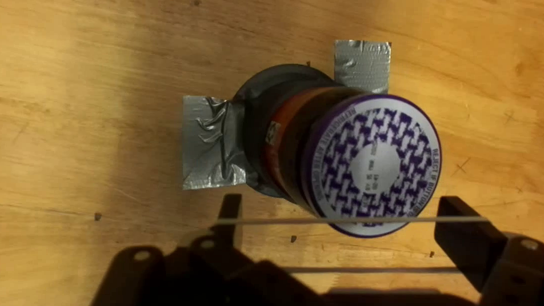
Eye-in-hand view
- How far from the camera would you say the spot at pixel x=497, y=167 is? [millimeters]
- 354 millimetres.
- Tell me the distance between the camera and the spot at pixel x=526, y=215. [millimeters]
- 373 millimetres.
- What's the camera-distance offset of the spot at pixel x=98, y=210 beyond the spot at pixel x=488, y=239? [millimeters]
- 151 millimetres.
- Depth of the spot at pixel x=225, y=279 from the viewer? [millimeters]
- 94 millimetres.
